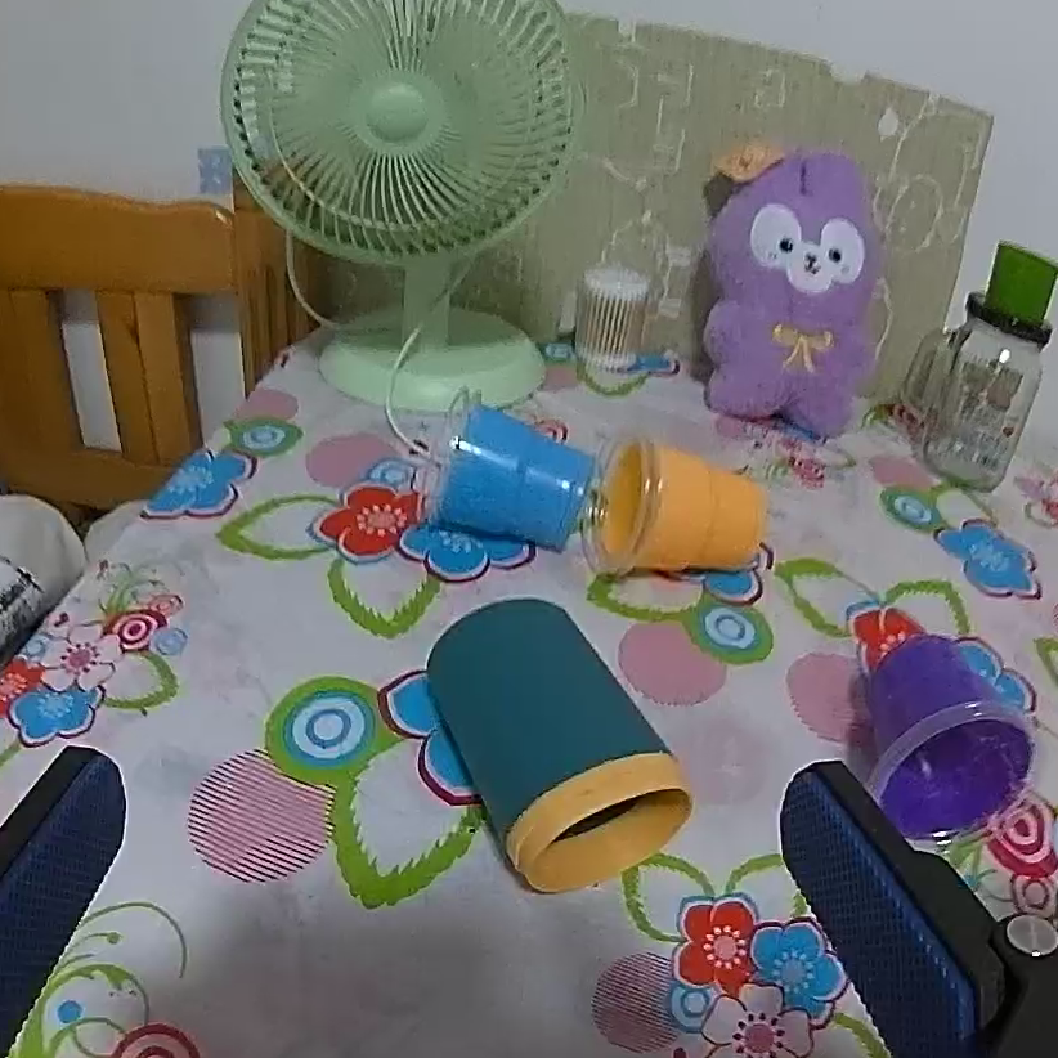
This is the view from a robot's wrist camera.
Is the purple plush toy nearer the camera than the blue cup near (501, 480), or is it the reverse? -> blue cup
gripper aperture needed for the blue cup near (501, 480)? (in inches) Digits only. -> 3.2
